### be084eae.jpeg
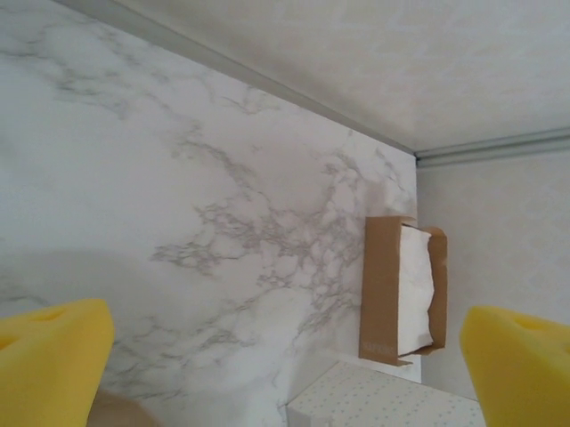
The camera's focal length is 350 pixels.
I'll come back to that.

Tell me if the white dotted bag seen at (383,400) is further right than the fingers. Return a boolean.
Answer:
true
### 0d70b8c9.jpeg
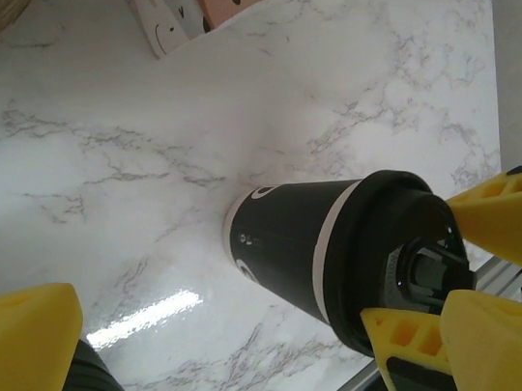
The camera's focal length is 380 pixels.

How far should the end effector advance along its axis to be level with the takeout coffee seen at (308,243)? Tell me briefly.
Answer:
Looks like 69 mm.
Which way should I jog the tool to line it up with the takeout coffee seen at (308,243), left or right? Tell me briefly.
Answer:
Right, that's it.
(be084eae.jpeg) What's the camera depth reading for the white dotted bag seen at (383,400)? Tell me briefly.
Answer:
About 355 mm from the camera.
